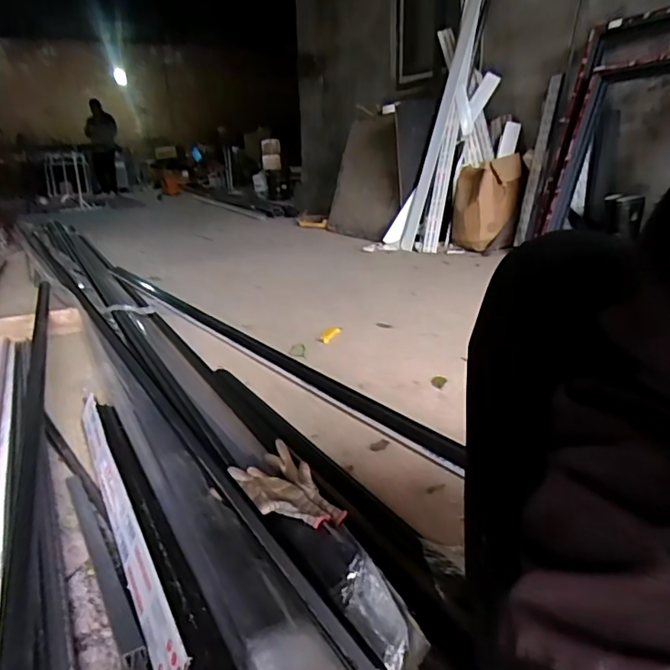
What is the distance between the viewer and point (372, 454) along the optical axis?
1.090m

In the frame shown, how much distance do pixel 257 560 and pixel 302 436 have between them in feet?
1.478

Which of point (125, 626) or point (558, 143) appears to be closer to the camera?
point (125, 626)

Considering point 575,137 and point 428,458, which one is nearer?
point 428,458

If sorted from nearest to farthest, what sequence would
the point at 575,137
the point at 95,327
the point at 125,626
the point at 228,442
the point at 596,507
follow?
1. the point at 596,507
2. the point at 125,626
3. the point at 228,442
4. the point at 95,327
5. the point at 575,137

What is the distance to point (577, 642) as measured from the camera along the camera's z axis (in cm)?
21.1

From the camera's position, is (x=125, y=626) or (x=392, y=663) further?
(x=125, y=626)

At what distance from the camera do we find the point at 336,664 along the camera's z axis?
1.791ft

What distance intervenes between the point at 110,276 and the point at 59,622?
2088 millimetres

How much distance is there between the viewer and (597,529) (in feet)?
0.769

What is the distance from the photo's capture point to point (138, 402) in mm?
1153

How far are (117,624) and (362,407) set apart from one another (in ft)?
2.294

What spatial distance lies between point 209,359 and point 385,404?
58.9 centimetres

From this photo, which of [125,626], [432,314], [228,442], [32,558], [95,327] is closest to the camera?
[125,626]

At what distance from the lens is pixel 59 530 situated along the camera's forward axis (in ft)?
2.765

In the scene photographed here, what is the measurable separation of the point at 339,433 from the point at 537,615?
938mm

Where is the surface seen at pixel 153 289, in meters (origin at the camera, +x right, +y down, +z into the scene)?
(-0.768, -0.189, 2.205)

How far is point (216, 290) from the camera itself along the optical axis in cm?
245.2

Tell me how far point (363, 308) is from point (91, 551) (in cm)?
143.7

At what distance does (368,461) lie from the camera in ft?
3.491

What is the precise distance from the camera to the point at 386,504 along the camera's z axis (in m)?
0.912

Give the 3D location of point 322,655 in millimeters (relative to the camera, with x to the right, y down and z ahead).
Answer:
(-14, 327, 555)

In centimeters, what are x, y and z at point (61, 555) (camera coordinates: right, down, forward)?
(-40.8, 32.9, 78.0)
